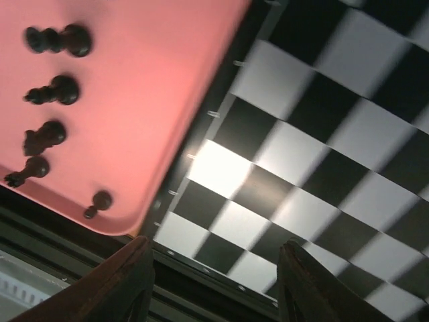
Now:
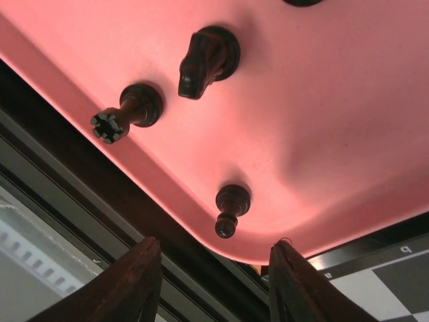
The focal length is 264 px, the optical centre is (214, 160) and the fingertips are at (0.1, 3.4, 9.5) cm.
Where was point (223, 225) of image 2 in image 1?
[88, 212]
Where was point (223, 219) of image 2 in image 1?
[88, 209]
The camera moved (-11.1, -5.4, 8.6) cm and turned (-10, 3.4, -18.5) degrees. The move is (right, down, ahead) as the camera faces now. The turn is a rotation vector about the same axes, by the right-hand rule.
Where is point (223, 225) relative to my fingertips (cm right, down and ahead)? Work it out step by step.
In image 1: (88, 212)
Lens distortion: small
Without the rotation = (88, 212) rotated by (10, -3.4, 18.5) degrees = (66, 121)
Parallax in x = 66 - 223 = -157 px
Pixels from centre = 66 - 214 = -148 px
Depth = (focal length × move right - pixels from centre × move ahead) / parallax = (264 × (-11.1) - (-148) × 8.6) / (-157) = (-2930.4 - (-1272.8)) / (-157) = -1657.6 / (-157) = 10.6 cm
Right of the camera = (x - centre x) × depth / focal length = (223 - 214) × 10.6 / 264 = 0.4 cm
Down from the camera = (y - centre y) × depth / focal length = (225 - 160) × 10.6 / 264 = 2.6 cm
Offset = (right, down, depth) - fingertips = (0.4, 2.6, 10.6) - (0.1, 3.4, 9.5) = (0.3, -0.8, 1.1) cm
Between the fingers? maybe
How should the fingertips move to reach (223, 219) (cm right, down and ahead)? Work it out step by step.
In image 1: (88, 209)
Lens distortion: small
Without the rotation = (88, 209) rotated by (10, -3.4, 18.5) degrees = (67, 118)
Parallax in x = 67 - 223 = -156 px
Pixels from centre = 67 - 214 = -147 px
Depth = (focal length × move right - pixels from centre × move ahead) / parallax = (264 × (-11.1) - (-147) × 8.6) / (-156) = (-2930.4 - (-1264.2)) / (-156) = -1666.2 / (-156) = 10.7 cm
Right of the camera = (x - centre x) × depth / focal length = (223 - 214) × 10.7 / 264 = 0.4 cm
Down from the camera = (y - centre y) × depth / focal length = (219 - 160) × 10.7 / 264 = 2.4 cm
Offset = (right, down, depth) - fingertips = (0.4, 2.4, 10.7) - (0.1, 3.4, 9.5) = (0.3, -1.0, 1.2) cm
Between the fingers? maybe
